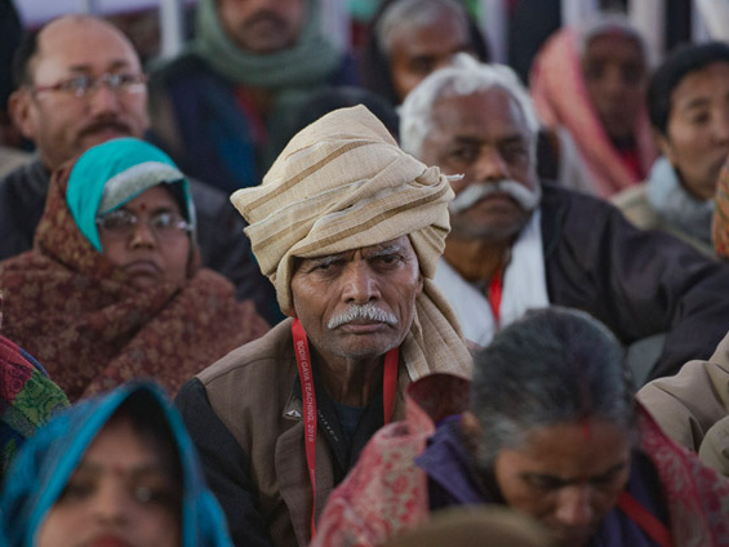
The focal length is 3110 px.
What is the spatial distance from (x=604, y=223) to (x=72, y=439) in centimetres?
613

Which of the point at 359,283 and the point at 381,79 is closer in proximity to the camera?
the point at 359,283

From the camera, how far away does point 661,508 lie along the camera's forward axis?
682cm

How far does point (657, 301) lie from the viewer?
11594 millimetres

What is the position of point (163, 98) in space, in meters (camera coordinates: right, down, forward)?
(-0.99, -0.86, 15.37)

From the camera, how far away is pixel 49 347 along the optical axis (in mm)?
10585

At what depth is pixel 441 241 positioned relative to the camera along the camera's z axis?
9180 millimetres

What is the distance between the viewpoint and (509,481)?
6340 millimetres

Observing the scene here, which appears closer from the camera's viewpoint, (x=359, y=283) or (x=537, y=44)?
(x=359, y=283)

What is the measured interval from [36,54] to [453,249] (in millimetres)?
2358

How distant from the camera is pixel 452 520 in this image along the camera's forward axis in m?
5.26

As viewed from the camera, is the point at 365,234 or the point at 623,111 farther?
the point at 623,111

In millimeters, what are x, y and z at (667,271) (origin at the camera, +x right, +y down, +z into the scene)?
(1135, -7, 11657)

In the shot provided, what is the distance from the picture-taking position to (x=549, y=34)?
18.4 metres

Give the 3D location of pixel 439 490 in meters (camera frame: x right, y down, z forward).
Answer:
(0.16, 0.46, 6.58)

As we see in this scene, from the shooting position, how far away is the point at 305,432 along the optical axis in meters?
8.47

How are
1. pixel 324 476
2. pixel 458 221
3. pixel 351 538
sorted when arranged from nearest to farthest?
1. pixel 351 538
2. pixel 324 476
3. pixel 458 221

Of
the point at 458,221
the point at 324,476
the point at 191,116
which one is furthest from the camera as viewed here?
the point at 191,116

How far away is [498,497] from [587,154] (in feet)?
33.3

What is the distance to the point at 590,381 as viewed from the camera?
623cm

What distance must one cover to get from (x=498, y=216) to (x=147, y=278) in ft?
5.13

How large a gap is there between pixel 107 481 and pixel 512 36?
12.5 metres

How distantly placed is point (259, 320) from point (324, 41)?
5.12m
